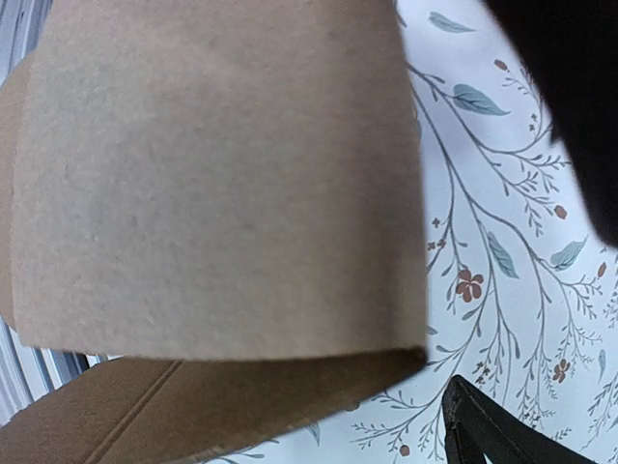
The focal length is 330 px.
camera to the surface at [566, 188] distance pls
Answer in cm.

13.8

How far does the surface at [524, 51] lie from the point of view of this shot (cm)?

13.8

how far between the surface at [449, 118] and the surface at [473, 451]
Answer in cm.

13.6

